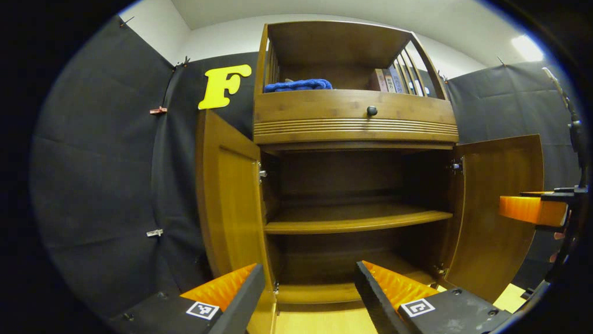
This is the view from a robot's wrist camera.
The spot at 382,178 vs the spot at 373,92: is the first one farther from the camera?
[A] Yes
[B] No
A
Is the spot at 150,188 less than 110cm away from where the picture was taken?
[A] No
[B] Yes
B
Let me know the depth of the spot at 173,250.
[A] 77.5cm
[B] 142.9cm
A
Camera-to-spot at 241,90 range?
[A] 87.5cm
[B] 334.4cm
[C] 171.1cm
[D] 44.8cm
A
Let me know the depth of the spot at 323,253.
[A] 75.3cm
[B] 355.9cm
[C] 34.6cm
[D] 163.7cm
A
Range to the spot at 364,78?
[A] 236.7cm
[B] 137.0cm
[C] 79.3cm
C
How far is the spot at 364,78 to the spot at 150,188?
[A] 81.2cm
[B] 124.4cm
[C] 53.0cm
B
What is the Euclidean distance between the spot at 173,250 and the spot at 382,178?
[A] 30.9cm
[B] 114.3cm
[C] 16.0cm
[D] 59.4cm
B
